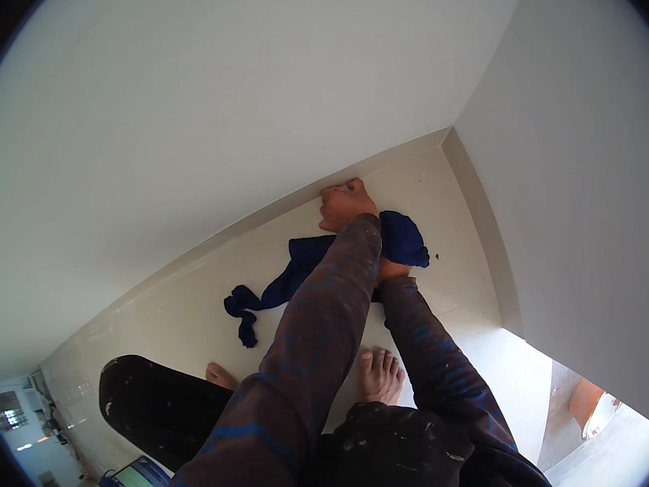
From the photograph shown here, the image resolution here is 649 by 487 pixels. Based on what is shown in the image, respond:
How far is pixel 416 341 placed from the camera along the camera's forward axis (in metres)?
0.362

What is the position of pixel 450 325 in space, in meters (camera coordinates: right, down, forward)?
(0.274, 0.179, 0.475)

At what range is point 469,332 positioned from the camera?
0.463m

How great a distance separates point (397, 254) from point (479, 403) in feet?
0.959

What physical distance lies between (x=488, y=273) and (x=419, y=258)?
18.0 cm

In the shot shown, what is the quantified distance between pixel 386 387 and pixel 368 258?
1.036 ft

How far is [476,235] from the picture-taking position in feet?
1.545

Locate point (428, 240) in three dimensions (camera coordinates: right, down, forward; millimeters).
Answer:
(215, -7, 487)

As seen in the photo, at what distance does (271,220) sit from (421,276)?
1.111 feet

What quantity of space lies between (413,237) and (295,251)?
0.792 feet

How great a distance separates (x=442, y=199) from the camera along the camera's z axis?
1.591ft

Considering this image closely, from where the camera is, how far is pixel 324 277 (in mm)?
281

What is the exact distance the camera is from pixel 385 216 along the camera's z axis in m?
0.467

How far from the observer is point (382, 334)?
0.532m

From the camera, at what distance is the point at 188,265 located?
58.3cm

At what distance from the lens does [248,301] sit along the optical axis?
0.544m

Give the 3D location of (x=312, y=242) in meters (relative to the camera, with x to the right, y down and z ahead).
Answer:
(-0.025, -0.002, 0.520)

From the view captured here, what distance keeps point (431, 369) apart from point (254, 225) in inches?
17.53
